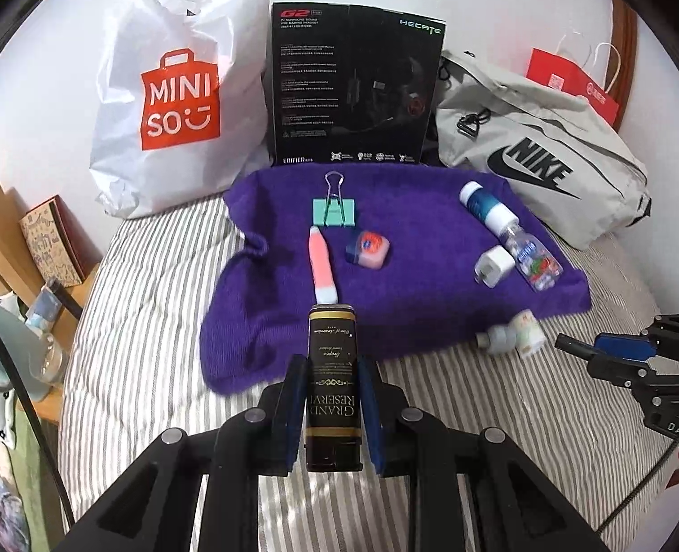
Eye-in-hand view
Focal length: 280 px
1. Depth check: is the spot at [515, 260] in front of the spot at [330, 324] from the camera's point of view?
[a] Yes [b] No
[b] No
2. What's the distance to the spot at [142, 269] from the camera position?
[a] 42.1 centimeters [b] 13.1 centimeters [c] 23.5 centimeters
[c] 23.5 centimeters
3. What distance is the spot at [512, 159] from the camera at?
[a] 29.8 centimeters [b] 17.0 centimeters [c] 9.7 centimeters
[a] 29.8 centimeters
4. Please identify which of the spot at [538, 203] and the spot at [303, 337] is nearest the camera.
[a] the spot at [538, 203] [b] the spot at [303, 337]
[b] the spot at [303, 337]
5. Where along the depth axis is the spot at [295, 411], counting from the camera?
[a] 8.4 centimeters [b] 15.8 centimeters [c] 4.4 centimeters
[a] 8.4 centimeters
